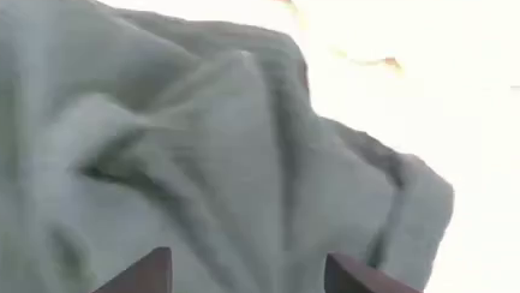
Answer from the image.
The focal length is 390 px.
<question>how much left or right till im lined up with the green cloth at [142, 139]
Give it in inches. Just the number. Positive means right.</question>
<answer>-1.6</answer>
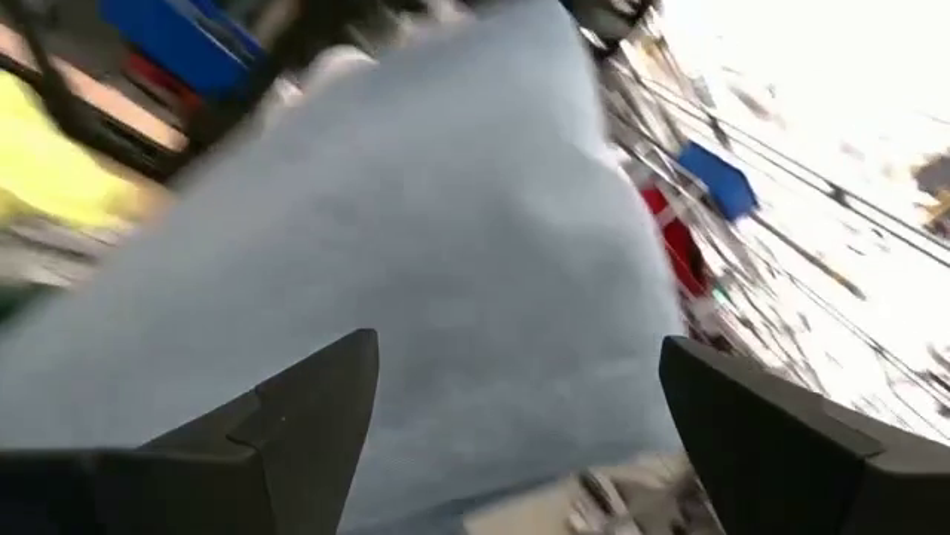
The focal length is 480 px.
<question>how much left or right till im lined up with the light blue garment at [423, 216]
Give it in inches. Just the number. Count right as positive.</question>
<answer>-1.3</answer>
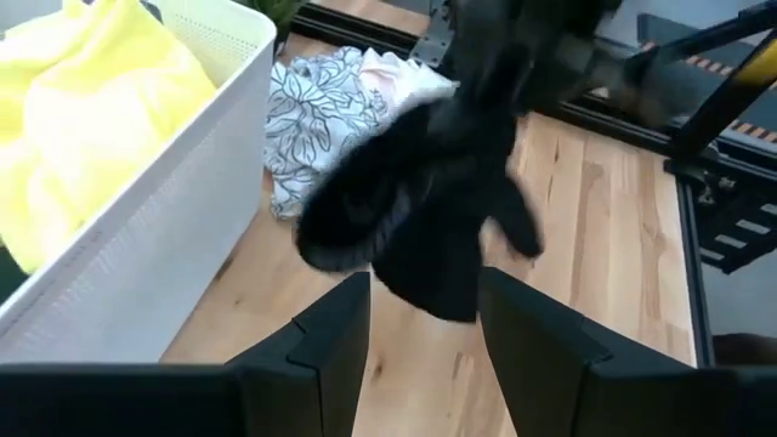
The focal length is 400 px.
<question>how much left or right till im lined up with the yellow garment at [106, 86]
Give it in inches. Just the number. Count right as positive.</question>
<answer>-8.3</answer>
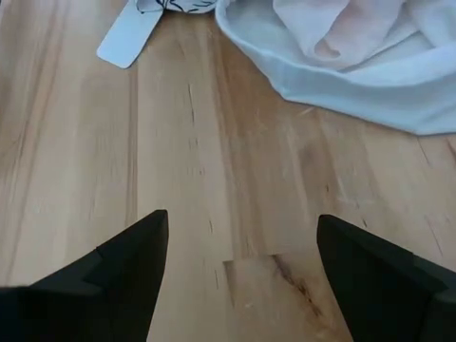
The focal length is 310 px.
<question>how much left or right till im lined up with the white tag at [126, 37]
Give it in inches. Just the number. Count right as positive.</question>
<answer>-2.9</answer>
